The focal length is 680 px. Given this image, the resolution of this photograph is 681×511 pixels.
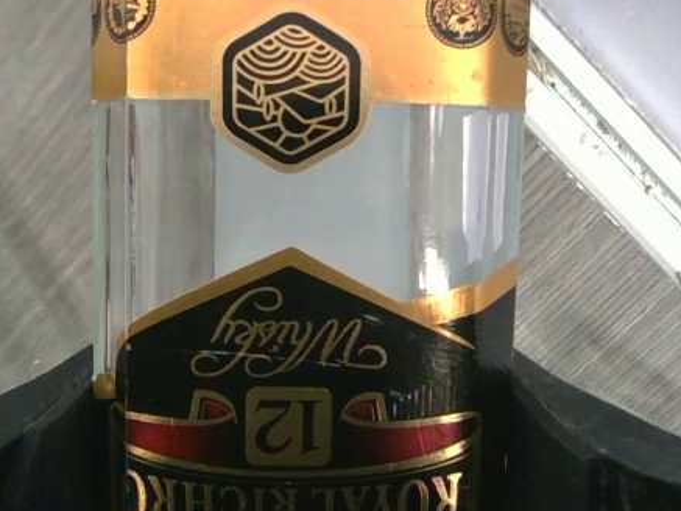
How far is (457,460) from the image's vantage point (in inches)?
3.76

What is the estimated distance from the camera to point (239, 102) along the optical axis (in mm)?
88

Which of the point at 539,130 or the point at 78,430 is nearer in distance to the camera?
the point at 78,430

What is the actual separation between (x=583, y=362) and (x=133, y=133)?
19.7 cm

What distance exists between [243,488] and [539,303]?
0.169 metres

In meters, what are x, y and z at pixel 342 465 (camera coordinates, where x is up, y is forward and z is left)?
(-0.028, 0.091, 0.000)

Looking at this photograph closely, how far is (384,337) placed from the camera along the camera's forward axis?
0.300 feet

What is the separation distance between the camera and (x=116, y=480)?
0.093m

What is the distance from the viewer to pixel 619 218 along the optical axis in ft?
0.762

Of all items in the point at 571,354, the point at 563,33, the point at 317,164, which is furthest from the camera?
the point at 571,354

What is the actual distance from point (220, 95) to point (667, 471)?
6.8 cm

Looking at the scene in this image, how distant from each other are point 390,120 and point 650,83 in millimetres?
168

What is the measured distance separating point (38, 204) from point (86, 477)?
0.150 meters

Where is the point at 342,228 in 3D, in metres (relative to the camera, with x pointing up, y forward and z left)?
(0.004, 0.090, 0.000)

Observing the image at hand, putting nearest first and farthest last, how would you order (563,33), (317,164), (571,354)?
(317,164), (563,33), (571,354)

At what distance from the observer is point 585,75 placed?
0.222 m

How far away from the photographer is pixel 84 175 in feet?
0.741

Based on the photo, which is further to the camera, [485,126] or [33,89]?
[33,89]

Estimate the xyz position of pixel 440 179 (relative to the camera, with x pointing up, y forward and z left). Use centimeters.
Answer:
(1.0, 9.3, -1.4)

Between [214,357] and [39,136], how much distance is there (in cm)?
16.7

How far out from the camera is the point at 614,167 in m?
0.229

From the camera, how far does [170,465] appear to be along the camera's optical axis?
0.295 ft
